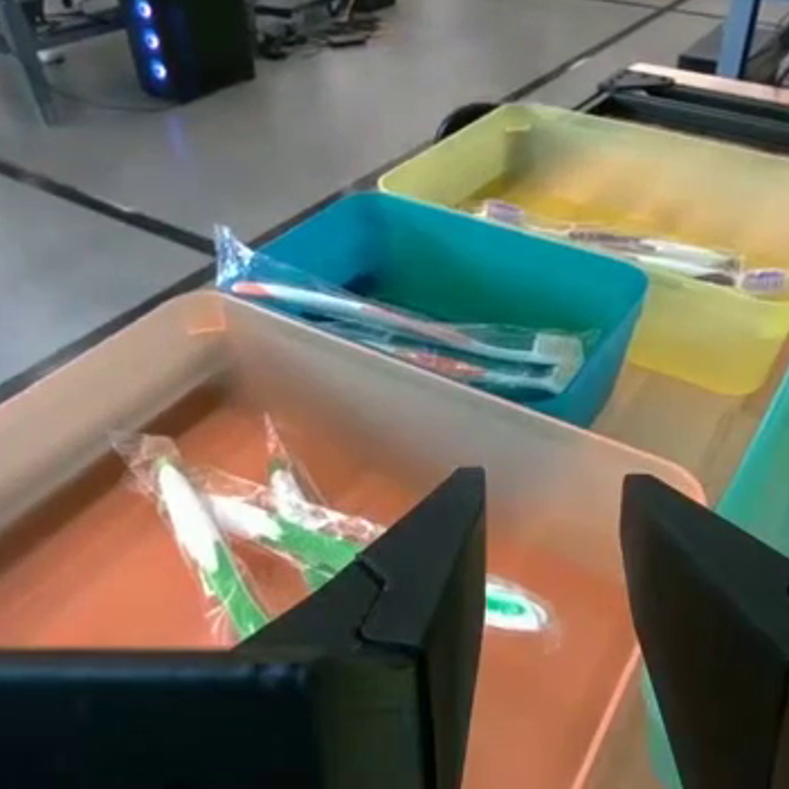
the orange bin near [106, 520] forward separation from the fingertips along the tool axis ... 18.4 centimetres
lateral and vertical TCP move to the orange bin near [106, 520] ... 18.1 centimetres to the left / 10.8 centimetres down
